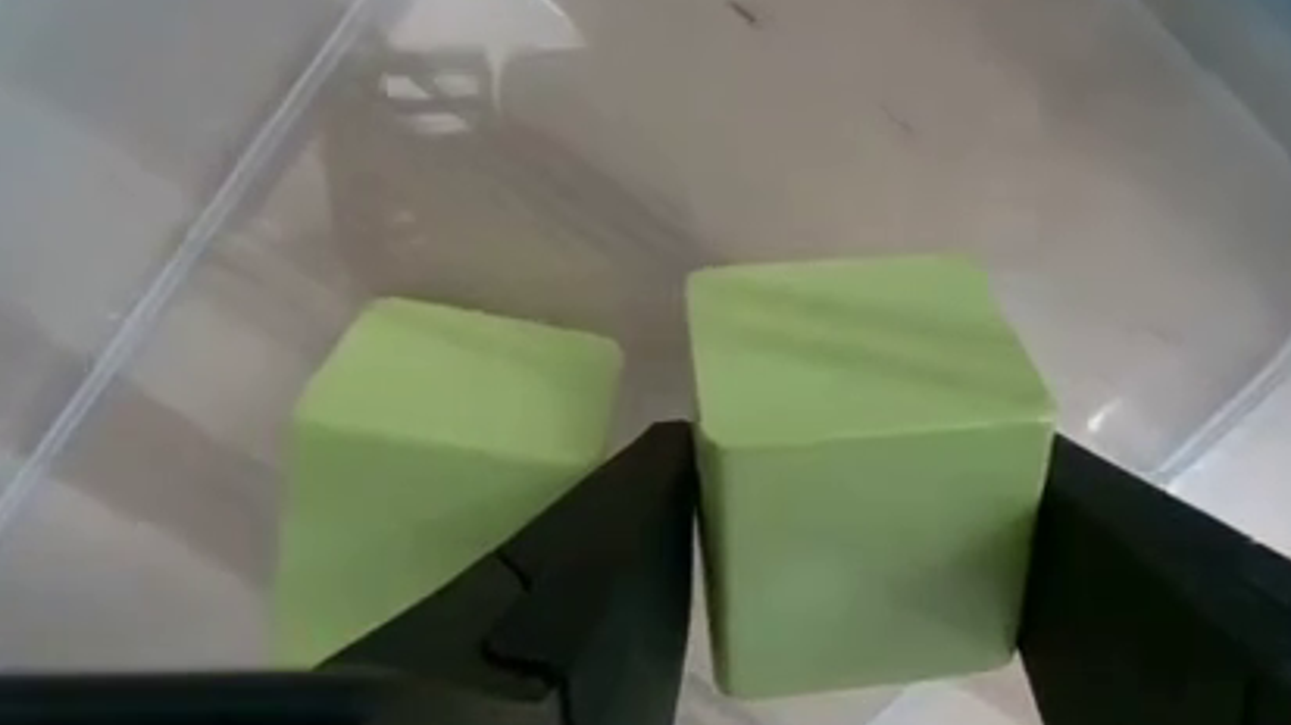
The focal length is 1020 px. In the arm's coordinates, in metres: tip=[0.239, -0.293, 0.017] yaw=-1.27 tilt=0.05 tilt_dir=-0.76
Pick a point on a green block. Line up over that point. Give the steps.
Green block: at (867, 489)
Going straight down, the gripper lands at: (855, 459)
Error right in the image ~ -0.002 m
Error up in the image ~ 0.009 m (measured in the arm's xy plane; from this camera angle, the point appears below the landing spot)
Image right, in the arm's axes = (cos(yaw), sin(yaw)) = (cos(-1.27), sin(-1.27)) = (0.296, -0.955)
Image up, in the arm's axes = (-sin(yaw), cos(yaw)) = (0.955, 0.296)
Move = error right * image right + error up * image up = -0.002 * (0.296, -0.955) + 0.009 * (0.955, 0.296) = (0.008, 0.005) m
New position = tip + move = (0.239, -0.293) + (0.008, 0.005) = (0.247, -0.288) m
Distance to move = sqrt(0.008**2 + 0.005**2) = 0.009 m
Lined up before the move (within 0.02 m)? 0.009 < 0.02, so yes
